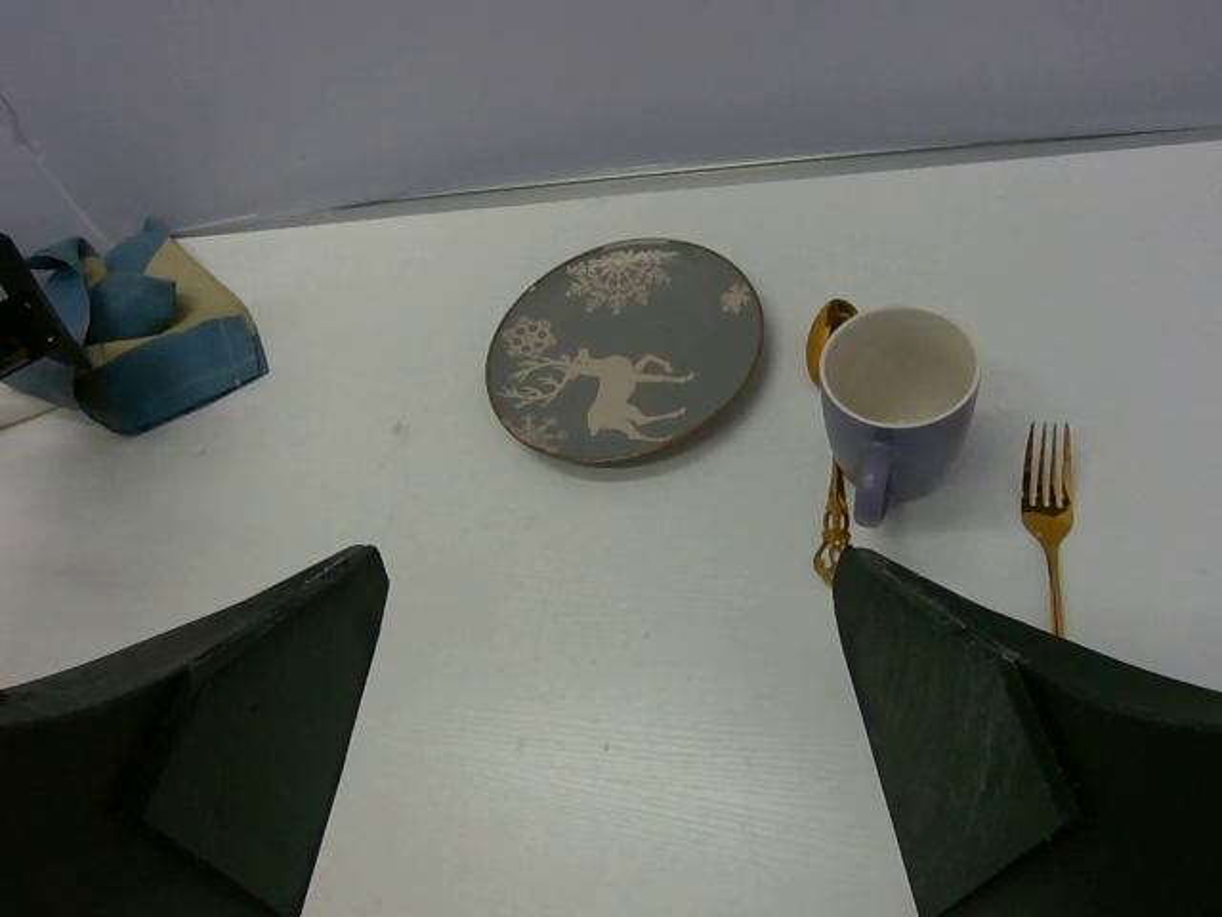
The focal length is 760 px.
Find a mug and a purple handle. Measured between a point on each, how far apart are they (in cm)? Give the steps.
Mug: pixel (898, 367), depth ≈ 41.9 cm
Purple handle: pixel (871, 501), depth ≈ 37.8 cm
Gap across the image ≈ 7.8 cm
Depth gap = 41.9 − 37.8 = 4.1 cm
Total distance = √(gap across the image² + depth gap²) = √(7.8² + 4.1²) = 8.8 cm
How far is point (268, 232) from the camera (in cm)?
80.2
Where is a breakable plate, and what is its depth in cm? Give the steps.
Position in the image: (625, 352)
Edges: (493, 403), (757, 297)
Size in the image = √((757 − 493)² + (403 − 297)²) = 284 px
True size ≈ 20.9 cm
Distance = focal length × true size ÷ size in the image = 760 × 20.9 ÷ 284 = 55.9 cm
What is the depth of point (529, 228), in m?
0.69
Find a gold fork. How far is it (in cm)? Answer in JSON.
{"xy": [1051, 467], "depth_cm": 43.7}
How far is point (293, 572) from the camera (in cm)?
54.6
